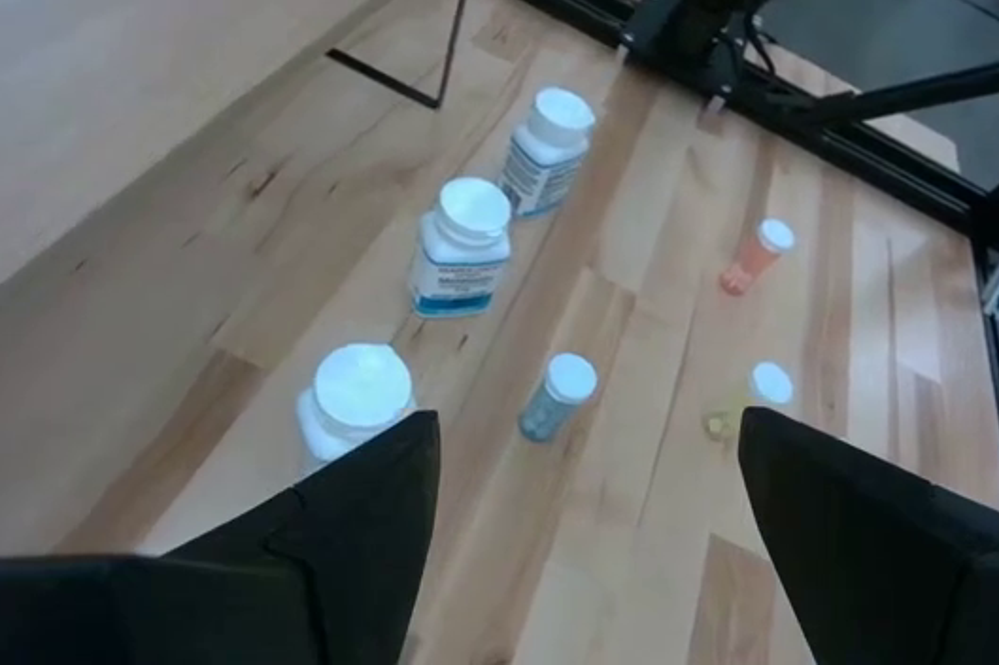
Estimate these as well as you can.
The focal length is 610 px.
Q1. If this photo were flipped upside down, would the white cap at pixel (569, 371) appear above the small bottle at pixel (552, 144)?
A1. yes

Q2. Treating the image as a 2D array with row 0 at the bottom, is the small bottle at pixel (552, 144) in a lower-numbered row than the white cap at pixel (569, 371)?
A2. no

